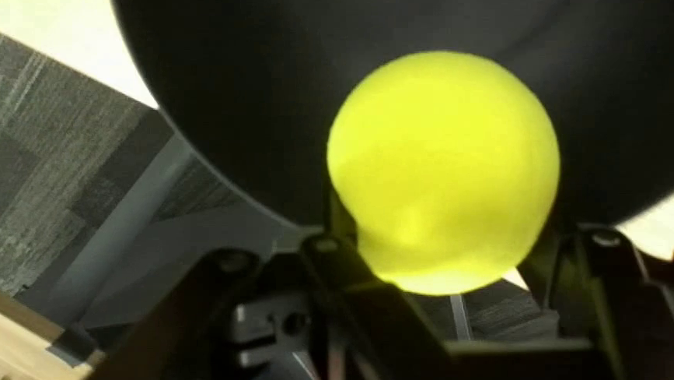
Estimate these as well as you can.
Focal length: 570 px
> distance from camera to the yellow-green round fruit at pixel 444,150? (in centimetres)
13.9 centimetres, roughly.
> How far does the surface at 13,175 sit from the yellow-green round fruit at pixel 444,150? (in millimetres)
Around 1826 millimetres.
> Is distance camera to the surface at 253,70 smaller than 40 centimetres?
Yep
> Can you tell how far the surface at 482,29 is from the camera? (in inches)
I'd estimate 8.0 inches.
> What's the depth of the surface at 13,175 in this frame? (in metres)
Around 1.686 metres.
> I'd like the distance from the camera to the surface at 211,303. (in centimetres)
10.5 centimetres.
